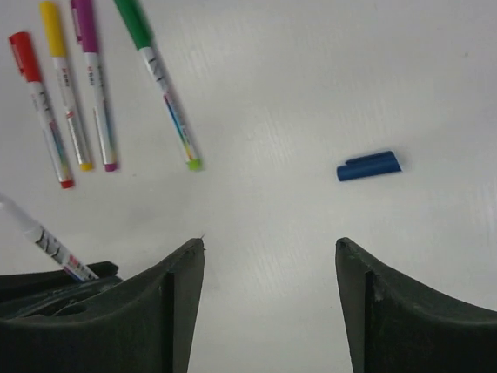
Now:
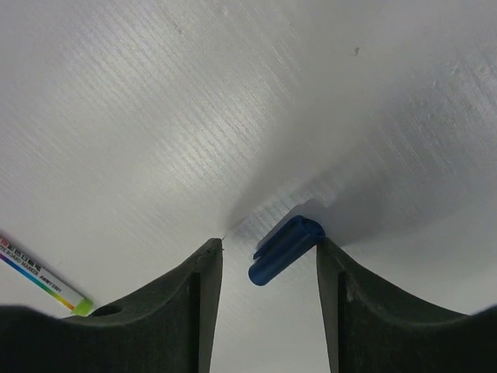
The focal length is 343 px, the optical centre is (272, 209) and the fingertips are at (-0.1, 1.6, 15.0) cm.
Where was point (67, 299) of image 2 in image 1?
[191, 152]
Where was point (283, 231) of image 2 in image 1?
[376, 156]
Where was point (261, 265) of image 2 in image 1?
[350, 167]
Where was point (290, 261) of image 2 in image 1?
[372, 173]
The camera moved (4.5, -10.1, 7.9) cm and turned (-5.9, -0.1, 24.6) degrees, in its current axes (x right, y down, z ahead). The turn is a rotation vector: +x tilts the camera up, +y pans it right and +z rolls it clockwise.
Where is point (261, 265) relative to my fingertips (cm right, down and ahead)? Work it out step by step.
Same point in image 1: (350, 167)
Lens distortion: small
Corrected for the turn = (350, 167) rotated by (5.9, 0.1, -24.6) degrees = (320, 102)
Shift in y = 102 - 265 = -163 px
Pixels from centre = 102 - 209 = -107 px
Depth = (focal length × move down - pixels from centre × move ahead) / shift = (343 × (-10.1) - (-107) × 7.9) / (-163) = (-3464.3 - (-845.3)) / (-163) = -2619 / (-163) = 16.1 cm
Right of the camera = (x - centre x) × depth / focal length = (261 - 272) × 16.1 / 343 = -0.5 cm
Down from the camera = (y - centre y) × depth / focal length = (265 - 209) × 16.1 / 343 = 2.6 cm
From the fingertips = (right, down, depth) - fingertips = (-0.5, 2.6, 16.1) - (-0.1, 1.6, 15.0) = (-0.4, 1.0, 1.1) cm
Between the fingers? maybe
